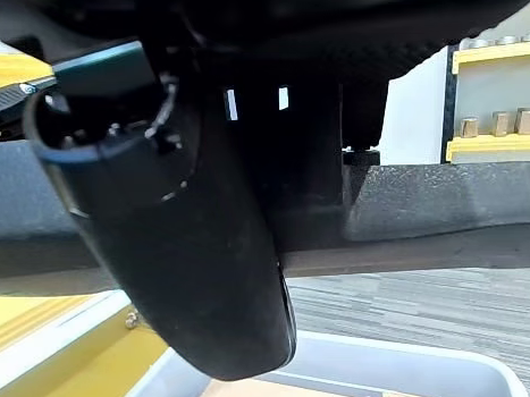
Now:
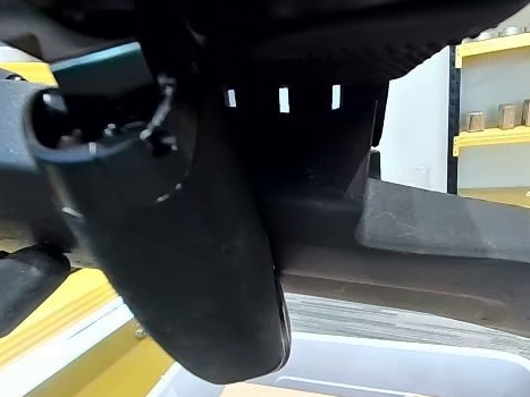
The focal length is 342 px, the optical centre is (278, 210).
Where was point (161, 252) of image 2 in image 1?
on the gripper
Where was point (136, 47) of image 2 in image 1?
on the gripper
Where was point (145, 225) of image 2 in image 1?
on the gripper
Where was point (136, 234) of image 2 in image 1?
on the gripper
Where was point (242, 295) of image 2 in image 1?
on the gripper
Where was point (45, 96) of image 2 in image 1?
on the gripper
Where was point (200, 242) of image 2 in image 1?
on the gripper
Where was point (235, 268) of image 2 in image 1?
on the gripper
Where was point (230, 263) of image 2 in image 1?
on the gripper
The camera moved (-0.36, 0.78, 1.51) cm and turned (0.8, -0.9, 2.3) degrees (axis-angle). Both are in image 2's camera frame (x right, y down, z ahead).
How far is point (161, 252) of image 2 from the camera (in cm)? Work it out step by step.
In image 1: it moves with the camera, so can't triangulate
Estimated depth ≈ 6.6 cm
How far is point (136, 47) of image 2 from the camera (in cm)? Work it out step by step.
In image 1: it moves with the camera, so can't triangulate
Estimated depth ≈ 4.9 cm
